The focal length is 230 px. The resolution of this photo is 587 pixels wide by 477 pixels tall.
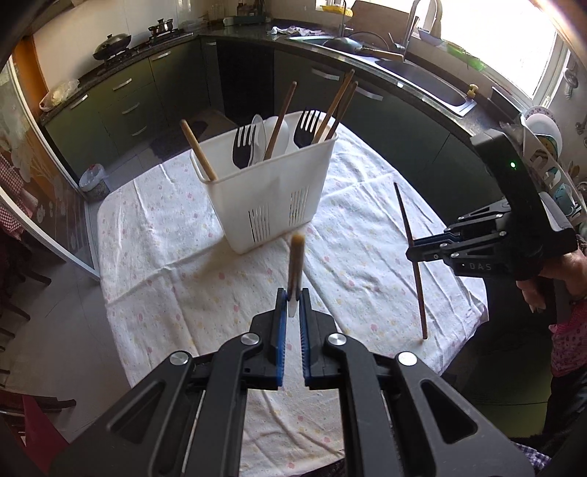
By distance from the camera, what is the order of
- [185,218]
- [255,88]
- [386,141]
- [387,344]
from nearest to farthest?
[387,344] → [185,218] → [386,141] → [255,88]

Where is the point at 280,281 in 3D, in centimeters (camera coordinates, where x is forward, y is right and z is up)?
(30.1, -1.5, -5.6)

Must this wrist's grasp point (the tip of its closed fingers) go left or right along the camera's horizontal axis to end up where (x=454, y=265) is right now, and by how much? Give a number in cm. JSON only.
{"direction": "right", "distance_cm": 13.6}

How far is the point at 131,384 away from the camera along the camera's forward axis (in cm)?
20.9

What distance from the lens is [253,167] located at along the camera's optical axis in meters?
0.185

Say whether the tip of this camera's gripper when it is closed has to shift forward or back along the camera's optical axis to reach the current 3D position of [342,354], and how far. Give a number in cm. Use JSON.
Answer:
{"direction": "back", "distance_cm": 6.0}

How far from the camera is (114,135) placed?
1.165 meters

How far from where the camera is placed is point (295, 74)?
0.773 meters

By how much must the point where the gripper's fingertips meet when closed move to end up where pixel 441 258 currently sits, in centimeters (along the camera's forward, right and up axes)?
(4.8, 14.1, 1.7)

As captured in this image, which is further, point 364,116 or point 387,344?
point 364,116

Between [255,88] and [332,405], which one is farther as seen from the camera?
[255,88]

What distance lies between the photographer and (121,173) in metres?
1.346

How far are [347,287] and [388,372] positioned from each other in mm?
243

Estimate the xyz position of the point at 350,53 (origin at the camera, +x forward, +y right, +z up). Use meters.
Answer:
(0.673, 0.246, 0.772)

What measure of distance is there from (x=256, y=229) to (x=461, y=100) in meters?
1.013

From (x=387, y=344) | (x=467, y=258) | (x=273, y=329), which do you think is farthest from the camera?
(x=387, y=344)

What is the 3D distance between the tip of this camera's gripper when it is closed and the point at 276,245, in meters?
0.198

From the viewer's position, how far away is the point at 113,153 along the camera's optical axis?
1254 millimetres

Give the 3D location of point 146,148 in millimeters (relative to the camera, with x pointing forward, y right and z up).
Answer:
(1474, -1202, 757)

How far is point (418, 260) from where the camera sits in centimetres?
20.8

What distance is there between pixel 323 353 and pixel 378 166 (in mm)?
430

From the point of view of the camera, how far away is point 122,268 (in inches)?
11.58

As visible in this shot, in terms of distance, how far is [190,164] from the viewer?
401mm

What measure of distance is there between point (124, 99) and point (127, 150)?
449mm

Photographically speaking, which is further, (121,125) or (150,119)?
(150,119)

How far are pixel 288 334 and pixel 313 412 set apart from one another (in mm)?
111

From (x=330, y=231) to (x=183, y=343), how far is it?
26.6 cm
